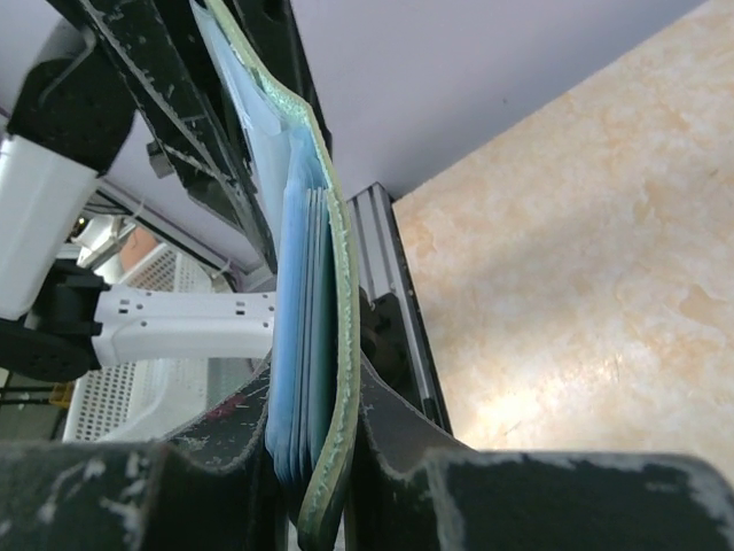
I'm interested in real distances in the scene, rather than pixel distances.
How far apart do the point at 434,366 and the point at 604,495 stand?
1.750ft

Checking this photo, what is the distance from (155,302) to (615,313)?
0.423 metres

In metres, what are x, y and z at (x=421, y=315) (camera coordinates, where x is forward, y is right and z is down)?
(0.599, 0.064, 0.047)

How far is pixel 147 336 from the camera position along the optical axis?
0.430m

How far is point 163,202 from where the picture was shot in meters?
0.728

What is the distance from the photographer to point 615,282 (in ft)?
1.577

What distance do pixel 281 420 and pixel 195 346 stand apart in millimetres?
404

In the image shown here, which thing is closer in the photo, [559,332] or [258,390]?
[258,390]

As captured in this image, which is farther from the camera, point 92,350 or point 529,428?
point 529,428

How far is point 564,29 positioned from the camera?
62.1cm

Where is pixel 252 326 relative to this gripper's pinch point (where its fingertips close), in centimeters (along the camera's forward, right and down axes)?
(30.8, -9.2, 2.6)

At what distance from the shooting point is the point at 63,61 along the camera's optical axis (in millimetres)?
246

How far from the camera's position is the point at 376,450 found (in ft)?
0.232

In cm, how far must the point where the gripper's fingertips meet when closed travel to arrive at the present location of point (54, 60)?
22.1

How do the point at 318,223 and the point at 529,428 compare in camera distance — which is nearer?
the point at 318,223

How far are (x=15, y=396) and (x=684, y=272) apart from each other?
3924 millimetres

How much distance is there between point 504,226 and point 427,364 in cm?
18.3

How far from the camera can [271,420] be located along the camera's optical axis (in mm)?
79

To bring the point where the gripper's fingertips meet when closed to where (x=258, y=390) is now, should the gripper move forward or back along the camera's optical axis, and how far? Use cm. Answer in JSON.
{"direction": "back", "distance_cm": 5.0}

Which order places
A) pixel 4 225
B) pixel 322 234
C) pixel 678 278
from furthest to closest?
pixel 678 278, pixel 4 225, pixel 322 234

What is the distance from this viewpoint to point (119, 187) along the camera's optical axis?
69.7 centimetres

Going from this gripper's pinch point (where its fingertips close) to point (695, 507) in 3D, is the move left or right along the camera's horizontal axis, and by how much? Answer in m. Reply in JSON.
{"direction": "right", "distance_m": 0.035}

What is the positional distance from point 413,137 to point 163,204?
0.384 m

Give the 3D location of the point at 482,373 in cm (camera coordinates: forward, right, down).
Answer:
(51.6, 11.7, 10.0)

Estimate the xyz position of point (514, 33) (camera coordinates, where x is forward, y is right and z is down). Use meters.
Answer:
(0.619, 0.179, -0.296)

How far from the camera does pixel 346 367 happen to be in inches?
3.19

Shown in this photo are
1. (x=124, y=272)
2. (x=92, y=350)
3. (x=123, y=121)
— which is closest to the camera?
(x=123, y=121)
